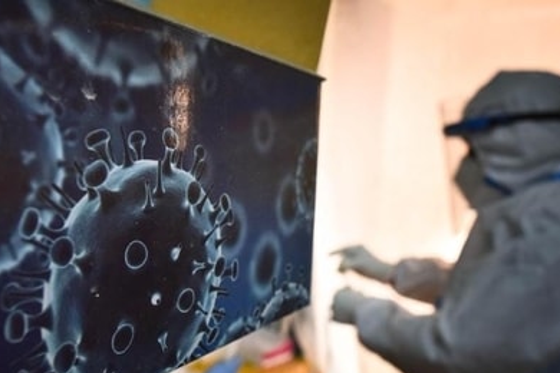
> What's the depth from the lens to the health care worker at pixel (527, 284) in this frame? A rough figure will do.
152 cm
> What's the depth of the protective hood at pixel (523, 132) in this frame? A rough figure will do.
165 cm
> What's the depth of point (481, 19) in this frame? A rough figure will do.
230 cm
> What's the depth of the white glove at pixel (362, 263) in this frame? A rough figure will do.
201 cm
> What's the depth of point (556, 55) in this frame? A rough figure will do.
218 cm
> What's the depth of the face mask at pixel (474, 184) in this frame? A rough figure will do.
179 cm
